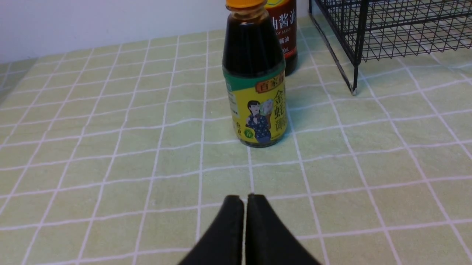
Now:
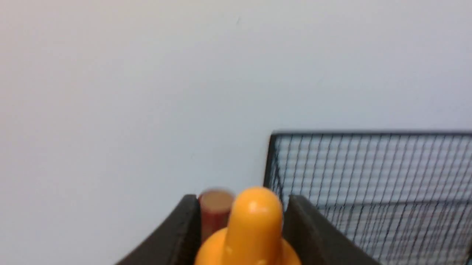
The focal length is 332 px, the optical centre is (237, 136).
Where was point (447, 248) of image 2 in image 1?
out of view
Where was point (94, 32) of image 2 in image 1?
out of view
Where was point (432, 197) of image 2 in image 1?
out of view
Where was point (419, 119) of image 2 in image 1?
out of view
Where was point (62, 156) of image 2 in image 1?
out of view
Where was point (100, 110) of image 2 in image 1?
out of view
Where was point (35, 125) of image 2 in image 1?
out of view
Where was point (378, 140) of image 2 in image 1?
out of view
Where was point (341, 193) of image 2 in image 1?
out of view
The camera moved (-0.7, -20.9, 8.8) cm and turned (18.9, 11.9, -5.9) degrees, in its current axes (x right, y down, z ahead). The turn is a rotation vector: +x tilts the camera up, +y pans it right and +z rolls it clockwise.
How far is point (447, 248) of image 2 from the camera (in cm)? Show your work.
In image 1: out of view, so can't triangulate
Depth: about 55.8 cm
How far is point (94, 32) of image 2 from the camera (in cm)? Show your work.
In image 1: out of view, so can't triangulate
Depth: about 32.2 cm
